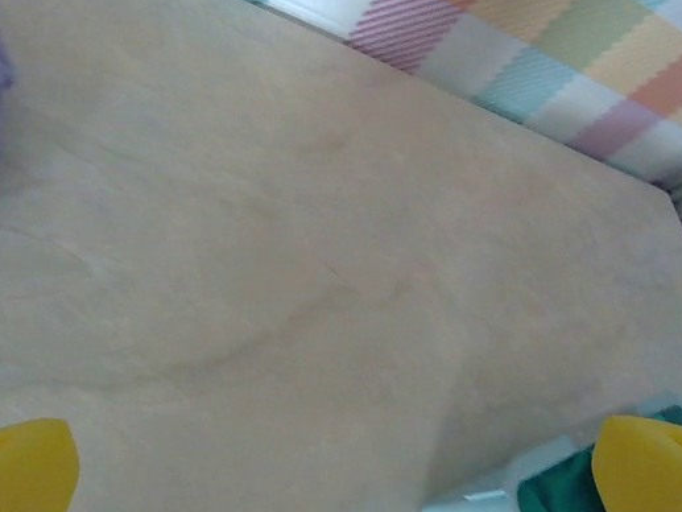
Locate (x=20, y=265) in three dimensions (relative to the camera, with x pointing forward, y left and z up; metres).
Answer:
(0.262, 0.166, -0.005)

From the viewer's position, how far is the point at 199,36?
405 mm

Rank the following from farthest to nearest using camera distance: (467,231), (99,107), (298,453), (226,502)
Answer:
(467,231) → (99,107) → (298,453) → (226,502)

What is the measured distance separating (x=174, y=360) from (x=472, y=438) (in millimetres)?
216

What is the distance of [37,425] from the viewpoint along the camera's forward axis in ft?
0.28

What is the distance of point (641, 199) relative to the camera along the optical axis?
2.330ft

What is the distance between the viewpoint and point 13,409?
0.23m

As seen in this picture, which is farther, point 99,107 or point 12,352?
point 99,107

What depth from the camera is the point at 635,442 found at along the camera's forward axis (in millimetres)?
83

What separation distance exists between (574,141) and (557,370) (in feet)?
1.20

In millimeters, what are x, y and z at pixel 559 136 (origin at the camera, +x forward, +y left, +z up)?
(677, -286, 156)

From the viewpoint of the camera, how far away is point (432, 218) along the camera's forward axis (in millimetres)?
455

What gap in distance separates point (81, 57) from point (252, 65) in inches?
5.25

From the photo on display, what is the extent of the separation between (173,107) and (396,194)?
192 millimetres

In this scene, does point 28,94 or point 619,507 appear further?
point 28,94

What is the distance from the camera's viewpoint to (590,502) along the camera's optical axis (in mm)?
320

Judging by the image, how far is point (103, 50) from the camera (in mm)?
350
